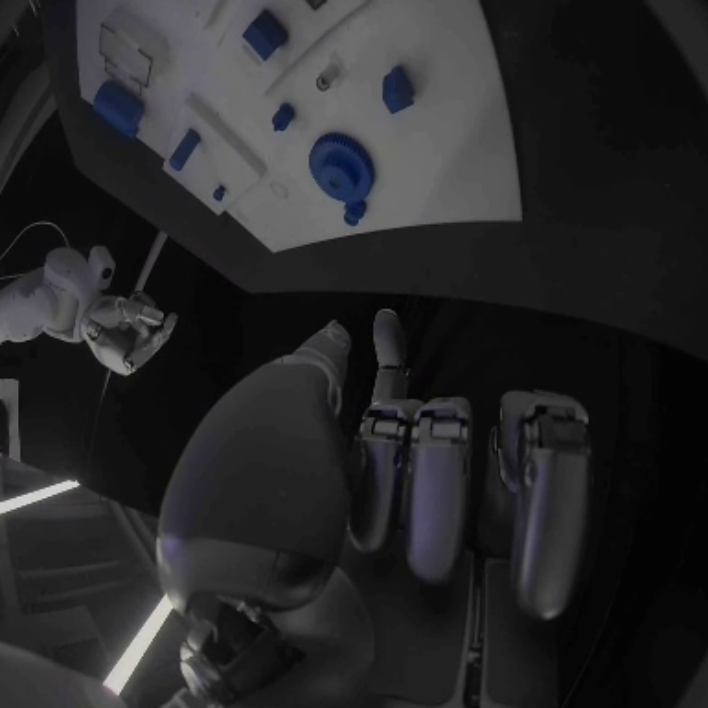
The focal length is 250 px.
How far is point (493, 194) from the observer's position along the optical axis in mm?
166

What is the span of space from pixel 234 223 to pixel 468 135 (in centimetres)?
37.7

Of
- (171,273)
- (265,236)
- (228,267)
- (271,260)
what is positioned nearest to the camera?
(265,236)

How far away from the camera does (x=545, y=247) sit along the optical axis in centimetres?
17.9

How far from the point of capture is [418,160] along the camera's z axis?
6.88 inches

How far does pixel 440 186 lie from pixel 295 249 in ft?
0.861

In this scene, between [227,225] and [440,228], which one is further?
[227,225]

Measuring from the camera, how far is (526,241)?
0.613 ft

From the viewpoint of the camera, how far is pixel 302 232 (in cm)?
32.9

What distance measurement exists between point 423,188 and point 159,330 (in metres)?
0.402

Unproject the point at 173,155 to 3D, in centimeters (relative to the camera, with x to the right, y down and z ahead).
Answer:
(-17.9, -16.7, 18.2)

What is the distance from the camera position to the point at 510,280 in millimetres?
238

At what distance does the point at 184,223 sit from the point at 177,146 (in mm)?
272

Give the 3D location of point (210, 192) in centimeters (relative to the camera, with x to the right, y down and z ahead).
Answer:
(-19.2, -18.1, 27.9)

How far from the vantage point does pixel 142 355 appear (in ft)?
1.027

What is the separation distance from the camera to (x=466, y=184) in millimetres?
172

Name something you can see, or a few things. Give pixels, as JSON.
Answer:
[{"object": "board", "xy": [449, 45]}]

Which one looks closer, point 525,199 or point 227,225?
point 525,199
